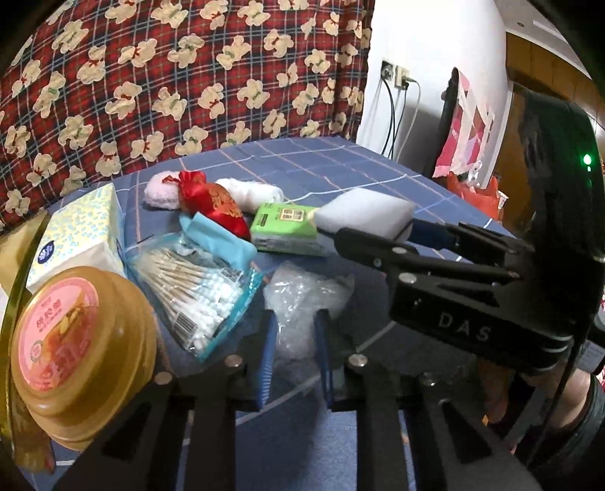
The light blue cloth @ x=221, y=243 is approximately 2.1 centimeters in width.
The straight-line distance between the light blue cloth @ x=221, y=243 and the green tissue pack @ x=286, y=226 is 5.6 centimeters.
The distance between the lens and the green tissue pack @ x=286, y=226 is 19.1 centimeters.
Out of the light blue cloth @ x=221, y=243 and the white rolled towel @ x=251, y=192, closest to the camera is the light blue cloth.
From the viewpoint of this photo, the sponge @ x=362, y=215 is 14.3 centimeters away.
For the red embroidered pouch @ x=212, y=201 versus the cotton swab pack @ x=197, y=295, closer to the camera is the cotton swab pack.
